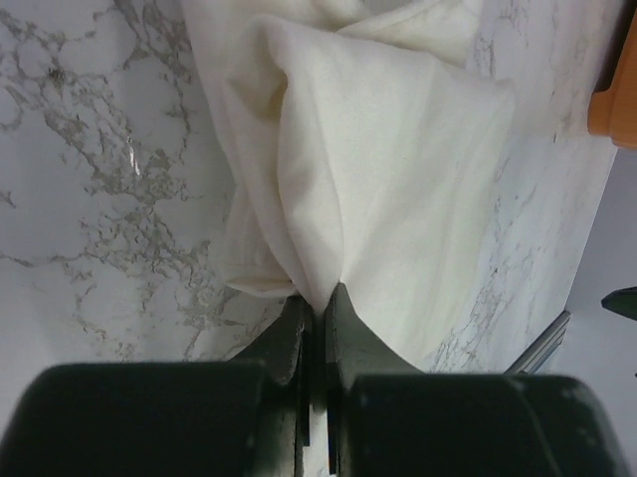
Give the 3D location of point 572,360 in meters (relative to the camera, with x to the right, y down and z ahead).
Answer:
(0.517, 0.250, 0.803)

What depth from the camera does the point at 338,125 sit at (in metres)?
0.14

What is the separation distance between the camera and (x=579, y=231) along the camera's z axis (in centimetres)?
60.2

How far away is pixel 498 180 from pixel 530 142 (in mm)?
58

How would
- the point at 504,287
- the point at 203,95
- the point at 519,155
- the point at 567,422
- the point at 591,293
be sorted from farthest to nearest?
1. the point at 591,293
2. the point at 504,287
3. the point at 519,155
4. the point at 203,95
5. the point at 567,422

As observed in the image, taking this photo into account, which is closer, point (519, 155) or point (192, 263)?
point (192, 263)

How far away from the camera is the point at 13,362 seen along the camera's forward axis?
0.437ft

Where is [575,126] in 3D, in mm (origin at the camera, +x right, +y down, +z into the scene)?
(278, -126, 427)

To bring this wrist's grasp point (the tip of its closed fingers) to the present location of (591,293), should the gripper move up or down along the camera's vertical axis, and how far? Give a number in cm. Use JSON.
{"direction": "down", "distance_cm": 8.3}

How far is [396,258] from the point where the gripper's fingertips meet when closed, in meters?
0.05

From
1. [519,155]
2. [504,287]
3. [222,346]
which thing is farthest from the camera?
[504,287]

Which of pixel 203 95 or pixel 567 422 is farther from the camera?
pixel 203 95

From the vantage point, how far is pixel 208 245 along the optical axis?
169 millimetres

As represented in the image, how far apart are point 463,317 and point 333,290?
12.11 inches

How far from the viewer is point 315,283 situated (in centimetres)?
12.7

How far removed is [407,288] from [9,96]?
171 millimetres

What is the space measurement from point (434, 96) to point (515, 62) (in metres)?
0.17

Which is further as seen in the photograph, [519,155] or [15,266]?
[519,155]

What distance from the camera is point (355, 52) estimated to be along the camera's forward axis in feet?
0.45

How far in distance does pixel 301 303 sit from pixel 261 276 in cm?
3.3

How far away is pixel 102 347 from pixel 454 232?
0.19m

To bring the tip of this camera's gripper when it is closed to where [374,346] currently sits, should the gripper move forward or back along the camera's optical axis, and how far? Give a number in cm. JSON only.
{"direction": "back", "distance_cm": 6.4}

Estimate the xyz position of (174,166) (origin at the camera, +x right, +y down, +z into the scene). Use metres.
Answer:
(-0.057, -0.028, 0.147)

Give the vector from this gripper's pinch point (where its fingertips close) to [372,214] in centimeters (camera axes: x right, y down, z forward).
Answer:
(2.2, -3.0, 1.4)

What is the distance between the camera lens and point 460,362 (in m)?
0.43

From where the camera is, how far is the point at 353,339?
8.9 cm

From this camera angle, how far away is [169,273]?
161 mm
